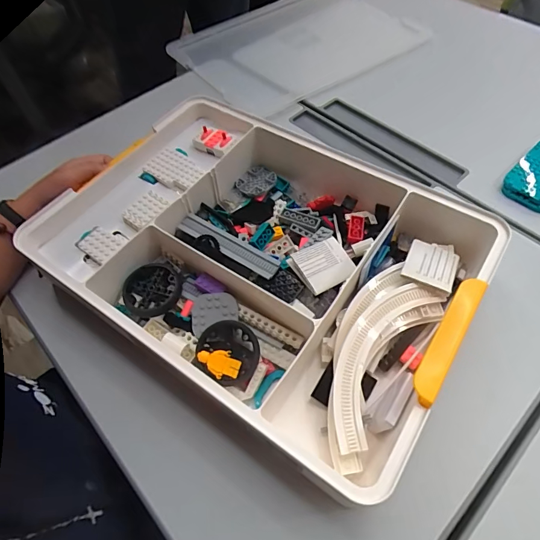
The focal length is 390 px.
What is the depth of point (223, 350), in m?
0.354
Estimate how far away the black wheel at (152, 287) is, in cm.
39.9
